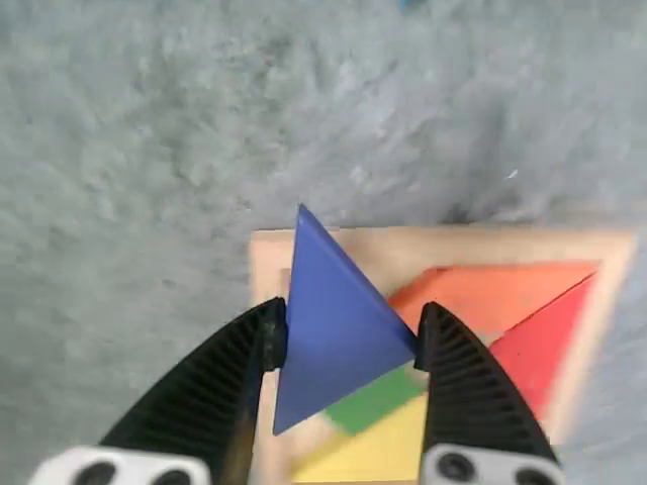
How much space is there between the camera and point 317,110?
5.17 inches

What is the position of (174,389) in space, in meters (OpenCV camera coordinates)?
(-0.032, 0.029, 0.090)

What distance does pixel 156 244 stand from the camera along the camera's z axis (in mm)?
145

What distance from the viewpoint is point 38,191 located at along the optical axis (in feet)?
0.443

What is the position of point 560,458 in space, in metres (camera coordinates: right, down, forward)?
(0.104, 0.099, 0.210)

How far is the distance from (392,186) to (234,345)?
7.0cm

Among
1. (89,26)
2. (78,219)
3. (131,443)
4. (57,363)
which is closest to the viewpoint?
(131,443)

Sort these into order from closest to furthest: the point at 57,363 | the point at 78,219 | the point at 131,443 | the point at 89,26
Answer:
1. the point at 131,443
2. the point at 89,26
3. the point at 78,219
4. the point at 57,363

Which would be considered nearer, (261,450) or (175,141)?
(175,141)

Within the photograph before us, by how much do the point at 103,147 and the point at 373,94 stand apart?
0.079m

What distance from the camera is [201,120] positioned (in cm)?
13.0

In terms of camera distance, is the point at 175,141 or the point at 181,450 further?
the point at 175,141

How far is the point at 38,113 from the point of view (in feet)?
0.412

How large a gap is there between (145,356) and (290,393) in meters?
0.069

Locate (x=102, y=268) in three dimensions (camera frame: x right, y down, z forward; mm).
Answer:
(-75, 8, 148)

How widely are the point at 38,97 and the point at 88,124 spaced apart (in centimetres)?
1.4

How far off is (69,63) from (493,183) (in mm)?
127

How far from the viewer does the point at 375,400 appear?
0.562 ft

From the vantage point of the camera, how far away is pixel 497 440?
81 mm

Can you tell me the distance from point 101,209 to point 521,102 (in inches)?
5.11

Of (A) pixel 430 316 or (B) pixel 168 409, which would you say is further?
(A) pixel 430 316

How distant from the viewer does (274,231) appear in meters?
0.145

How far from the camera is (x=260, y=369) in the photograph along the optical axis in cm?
10.4
